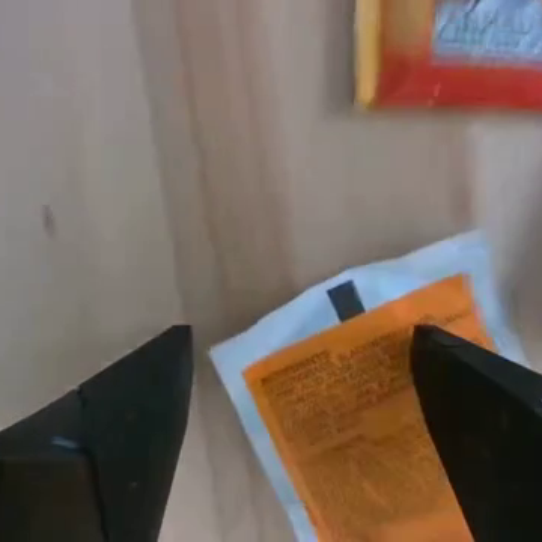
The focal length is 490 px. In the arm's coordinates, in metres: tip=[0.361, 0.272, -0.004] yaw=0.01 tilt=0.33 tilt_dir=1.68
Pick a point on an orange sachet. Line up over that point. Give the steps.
Orange sachet: pixel (368, 414)
Where the gripper would land: (314, 353)
Offset right in the picture ≈ 0.012 m
Offset up in the picture ≈ -0.012 m
Picture right, in the arm's axes = (cos(yaw), sin(yaw)) = (cos(0.01), sin(0.01)) = (1.000, 0.010)
Picture up, in the arm's axes = (-sin(yaw), cos(yaw)) = (-0.010, 1.000)
Move = offset right · picture right + offset up · picture up = 0.012 · (1.000, 0.010) + (-0.012) · (-0.010, 1.000) = (0.012, -0.012) m
Goal = tip + move = (0.361, 0.272) + (0.012, -0.012) = (0.373, 0.260) m
Distance to move = √(0.012² + (-0.012)²) = 0.017 m
Lined up before moving (within 0.02 m)? 0.017 < 0.02, so yes
